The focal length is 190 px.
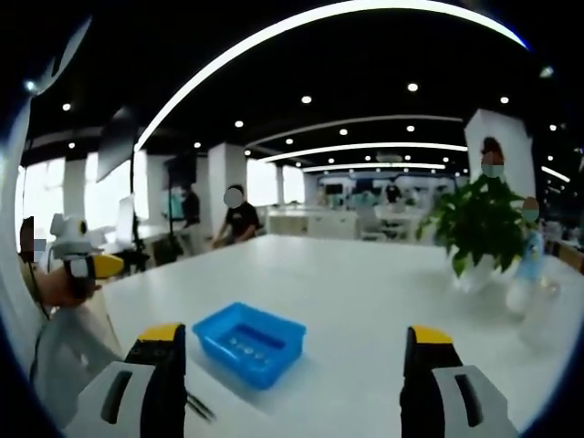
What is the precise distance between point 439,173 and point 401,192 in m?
1.243

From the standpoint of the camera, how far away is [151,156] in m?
2.987

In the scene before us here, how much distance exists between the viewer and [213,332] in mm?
316

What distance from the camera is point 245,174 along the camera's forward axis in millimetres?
3896

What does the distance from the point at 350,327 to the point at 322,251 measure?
588 millimetres

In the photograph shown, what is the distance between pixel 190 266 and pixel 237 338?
545 millimetres

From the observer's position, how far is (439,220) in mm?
452

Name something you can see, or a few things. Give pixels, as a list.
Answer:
- thin dark tweezers [196, 405]

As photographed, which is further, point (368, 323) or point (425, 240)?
point (425, 240)

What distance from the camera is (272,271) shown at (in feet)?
2.284

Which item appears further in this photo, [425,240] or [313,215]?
[313,215]

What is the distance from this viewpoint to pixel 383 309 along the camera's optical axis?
0.399 meters

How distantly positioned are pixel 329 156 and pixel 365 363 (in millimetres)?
5408

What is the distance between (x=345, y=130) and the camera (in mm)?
3685

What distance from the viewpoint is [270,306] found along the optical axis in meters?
0.459

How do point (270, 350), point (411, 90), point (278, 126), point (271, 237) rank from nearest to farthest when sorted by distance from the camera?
point (270, 350) → point (271, 237) → point (411, 90) → point (278, 126)

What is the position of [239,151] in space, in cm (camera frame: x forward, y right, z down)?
(366.9, -114.4, -170.2)

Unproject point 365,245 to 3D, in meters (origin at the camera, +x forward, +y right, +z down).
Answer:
(1.005, 0.389, 0.064)
